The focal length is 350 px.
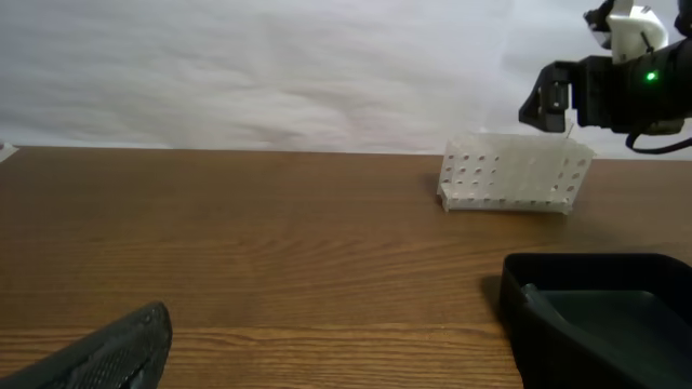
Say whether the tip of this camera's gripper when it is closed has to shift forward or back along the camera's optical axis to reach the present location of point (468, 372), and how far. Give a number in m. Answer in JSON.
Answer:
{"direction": "forward", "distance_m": 0.174}

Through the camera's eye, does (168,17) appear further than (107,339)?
Yes

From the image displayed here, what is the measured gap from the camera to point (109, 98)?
0.583 metres

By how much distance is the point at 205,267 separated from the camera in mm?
368

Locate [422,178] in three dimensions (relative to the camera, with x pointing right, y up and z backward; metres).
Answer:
(0.136, 0.027, -0.566)

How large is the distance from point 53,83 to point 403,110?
58.3cm

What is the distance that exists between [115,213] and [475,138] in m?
0.480

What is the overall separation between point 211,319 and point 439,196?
0.353 meters

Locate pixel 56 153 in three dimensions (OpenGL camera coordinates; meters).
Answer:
(-0.483, 0.071, -0.596)

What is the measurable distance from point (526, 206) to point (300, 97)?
38.7 centimetres

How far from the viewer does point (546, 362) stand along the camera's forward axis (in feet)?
0.257

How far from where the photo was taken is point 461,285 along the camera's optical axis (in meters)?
0.356

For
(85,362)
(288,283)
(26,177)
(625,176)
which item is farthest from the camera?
(625,176)

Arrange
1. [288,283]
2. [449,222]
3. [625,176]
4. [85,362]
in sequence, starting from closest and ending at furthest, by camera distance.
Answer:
[85,362]
[288,283]
[449,222]
[625,176]

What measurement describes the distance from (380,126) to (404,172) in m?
0.098

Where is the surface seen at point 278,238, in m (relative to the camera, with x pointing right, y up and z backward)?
(-0.071, -0.051, -0.415)

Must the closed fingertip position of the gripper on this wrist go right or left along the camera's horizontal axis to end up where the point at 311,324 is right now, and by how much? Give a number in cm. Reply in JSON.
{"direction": "left", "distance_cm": 2.3}

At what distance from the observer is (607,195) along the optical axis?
0.542m

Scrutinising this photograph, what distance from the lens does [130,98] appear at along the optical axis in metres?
0.584

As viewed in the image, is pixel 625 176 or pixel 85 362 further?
pixel 625 176

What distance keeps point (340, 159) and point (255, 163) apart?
0.145m

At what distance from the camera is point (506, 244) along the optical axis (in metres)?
0.421

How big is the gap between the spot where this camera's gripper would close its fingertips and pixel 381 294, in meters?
0.257

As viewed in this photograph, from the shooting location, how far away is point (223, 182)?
0.530m

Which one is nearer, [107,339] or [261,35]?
[107,339]

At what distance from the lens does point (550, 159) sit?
448 millimetres

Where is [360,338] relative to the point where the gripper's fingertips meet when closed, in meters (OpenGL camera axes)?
(0.019, -0.086, -0.200)
